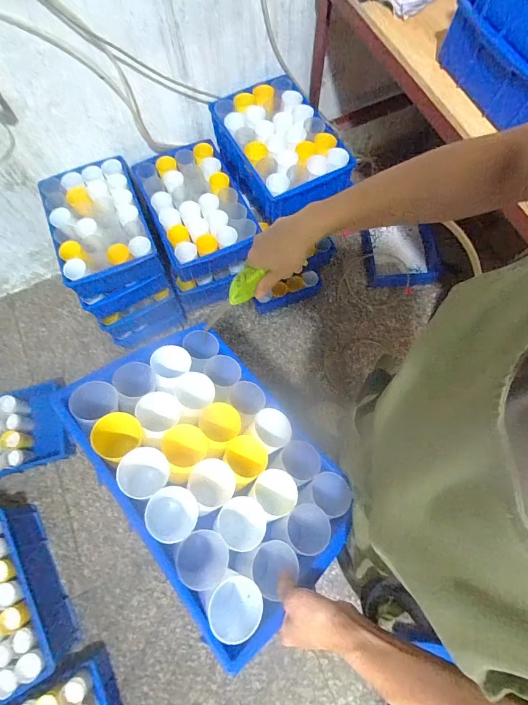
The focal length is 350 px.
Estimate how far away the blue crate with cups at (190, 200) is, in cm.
106.7
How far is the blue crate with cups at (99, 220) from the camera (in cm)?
103.7
